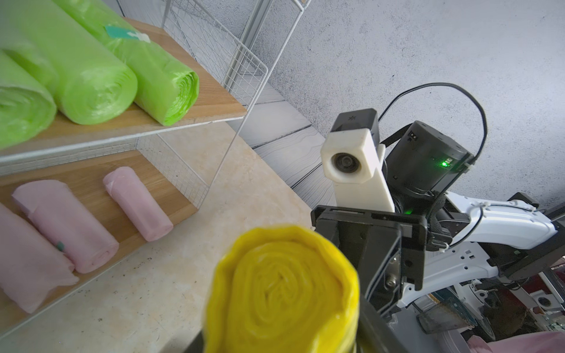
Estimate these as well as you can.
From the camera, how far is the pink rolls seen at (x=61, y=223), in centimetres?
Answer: 25.2 cm
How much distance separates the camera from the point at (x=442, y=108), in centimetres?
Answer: 55.8 cm
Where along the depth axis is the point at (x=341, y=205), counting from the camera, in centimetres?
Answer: 18.5 cm
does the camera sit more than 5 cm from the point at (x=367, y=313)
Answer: Yes
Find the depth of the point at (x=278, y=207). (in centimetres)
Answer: 63.9 cm
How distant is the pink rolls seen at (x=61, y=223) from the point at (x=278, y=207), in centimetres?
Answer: 46.5 cm
